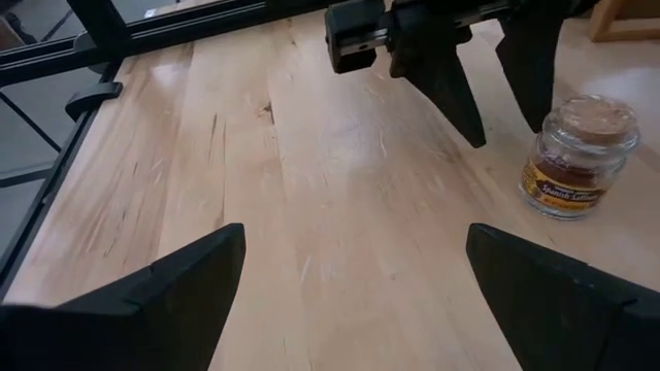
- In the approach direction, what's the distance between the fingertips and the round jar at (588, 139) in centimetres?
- approximately 6.1 cm
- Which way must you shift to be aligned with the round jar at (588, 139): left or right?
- right
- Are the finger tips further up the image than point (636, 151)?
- no
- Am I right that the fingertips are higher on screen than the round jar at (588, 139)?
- no
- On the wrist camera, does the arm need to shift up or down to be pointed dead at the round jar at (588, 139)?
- up
